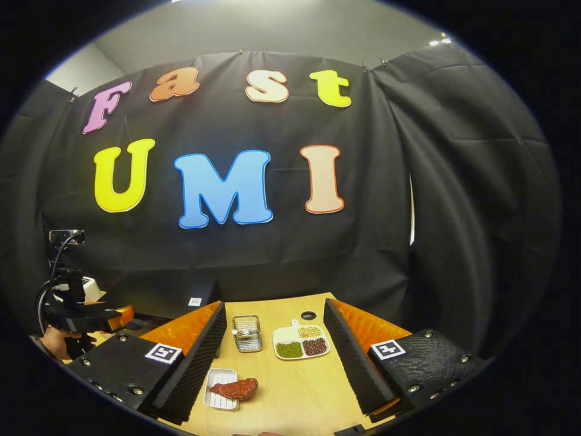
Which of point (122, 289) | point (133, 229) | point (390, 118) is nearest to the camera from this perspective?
point (122, 289)

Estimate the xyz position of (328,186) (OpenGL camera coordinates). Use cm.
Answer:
(15.0, 13.9, -73.2)

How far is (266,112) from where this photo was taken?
0.633 meters

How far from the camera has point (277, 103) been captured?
637 millimetres

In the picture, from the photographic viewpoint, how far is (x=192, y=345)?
6.9 cm

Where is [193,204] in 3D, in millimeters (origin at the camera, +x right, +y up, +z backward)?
(-341, 57, -619)

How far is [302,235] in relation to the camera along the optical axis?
730 mm

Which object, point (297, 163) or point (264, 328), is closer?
point (264, 328)

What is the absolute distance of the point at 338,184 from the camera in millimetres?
739

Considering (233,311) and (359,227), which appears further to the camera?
(359,227)

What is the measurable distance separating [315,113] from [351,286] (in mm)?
846

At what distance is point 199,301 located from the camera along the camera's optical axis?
40.2cm

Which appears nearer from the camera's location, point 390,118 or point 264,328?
point 264,328

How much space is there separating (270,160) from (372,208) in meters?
0.464

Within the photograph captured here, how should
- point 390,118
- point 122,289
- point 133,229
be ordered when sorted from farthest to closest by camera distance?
point 390,118 > point 133,229 > point 122,289

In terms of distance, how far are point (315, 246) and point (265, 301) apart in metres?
0.312

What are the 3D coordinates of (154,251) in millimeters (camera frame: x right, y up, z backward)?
(-514, -144, -594)

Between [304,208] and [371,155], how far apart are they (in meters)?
0.396

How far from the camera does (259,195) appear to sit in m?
0.675

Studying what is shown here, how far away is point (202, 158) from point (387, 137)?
765mm

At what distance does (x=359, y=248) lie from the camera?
0.785 meters

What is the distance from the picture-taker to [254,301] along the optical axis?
0.683 meters

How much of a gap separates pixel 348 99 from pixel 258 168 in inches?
22.46
